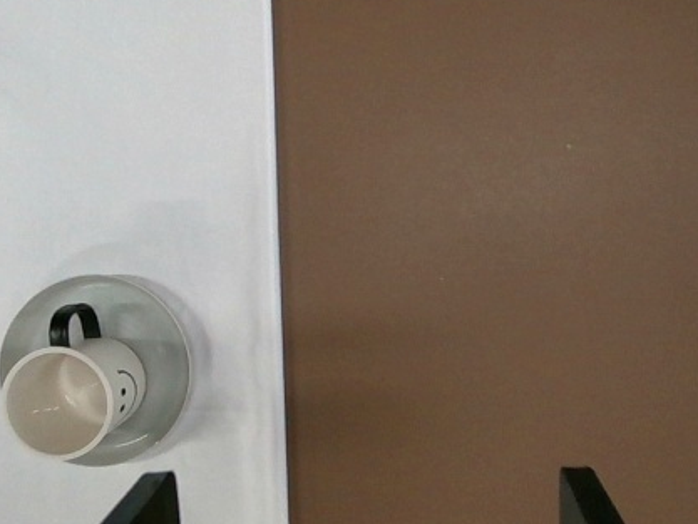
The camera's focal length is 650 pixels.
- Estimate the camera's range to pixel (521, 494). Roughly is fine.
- I'd say 63 cm.
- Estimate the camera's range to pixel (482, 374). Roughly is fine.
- I'd say 63 cm.
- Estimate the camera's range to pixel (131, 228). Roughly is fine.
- I'd say 66 cm.
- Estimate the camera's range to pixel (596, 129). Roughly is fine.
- I'd say 60 cm.
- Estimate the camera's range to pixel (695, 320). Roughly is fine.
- I'd say 60 cm.
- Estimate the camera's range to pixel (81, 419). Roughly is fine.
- I'd say 62 cm.
